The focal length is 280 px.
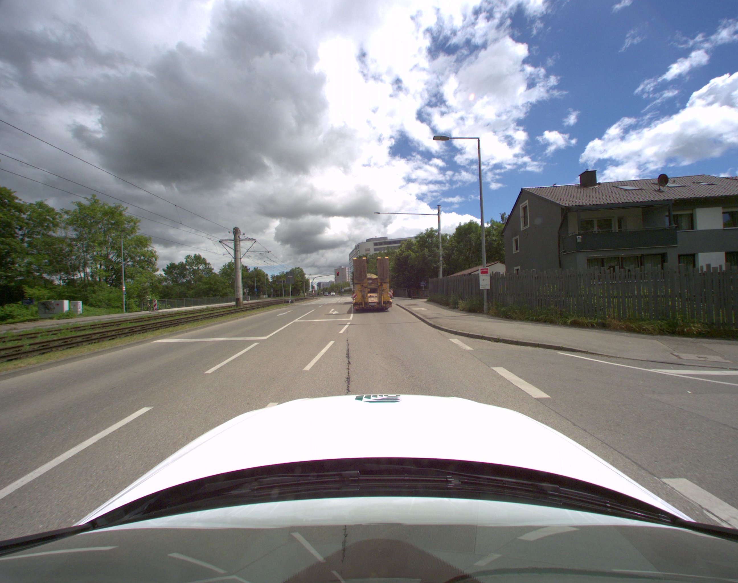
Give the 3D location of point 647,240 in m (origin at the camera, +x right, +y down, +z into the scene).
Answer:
(15.54, -2.80, 15.71)

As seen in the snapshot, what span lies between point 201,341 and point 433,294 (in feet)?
58.0

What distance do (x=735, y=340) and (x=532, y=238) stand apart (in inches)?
611

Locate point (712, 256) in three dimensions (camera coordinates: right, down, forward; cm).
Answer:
(2019, -198, 1650)

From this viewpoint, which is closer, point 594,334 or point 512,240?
point 594,334

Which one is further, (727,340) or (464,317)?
(464,317)

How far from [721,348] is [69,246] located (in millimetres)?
48140

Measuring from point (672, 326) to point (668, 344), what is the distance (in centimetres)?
179

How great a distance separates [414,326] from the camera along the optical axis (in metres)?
11.0

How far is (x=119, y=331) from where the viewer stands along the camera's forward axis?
41.0ft

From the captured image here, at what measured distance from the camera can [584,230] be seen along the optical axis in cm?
1793

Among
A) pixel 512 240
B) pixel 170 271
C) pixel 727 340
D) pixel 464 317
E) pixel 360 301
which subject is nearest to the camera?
pixel 727 340

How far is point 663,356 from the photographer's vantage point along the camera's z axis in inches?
237

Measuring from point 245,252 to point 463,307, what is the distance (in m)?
24.3

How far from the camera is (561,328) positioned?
28.0 ft

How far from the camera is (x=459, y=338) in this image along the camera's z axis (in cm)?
830

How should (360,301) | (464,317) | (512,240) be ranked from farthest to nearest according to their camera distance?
(512,240), (360,301), (464,317)

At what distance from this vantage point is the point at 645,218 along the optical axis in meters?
16.8

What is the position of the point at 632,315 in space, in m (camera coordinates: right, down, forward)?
(8.03, 0.78, 8.57)

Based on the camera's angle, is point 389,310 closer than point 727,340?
No

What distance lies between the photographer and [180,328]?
38.9 ft

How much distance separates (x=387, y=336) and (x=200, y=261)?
223 feet

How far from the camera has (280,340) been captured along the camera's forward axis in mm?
8481
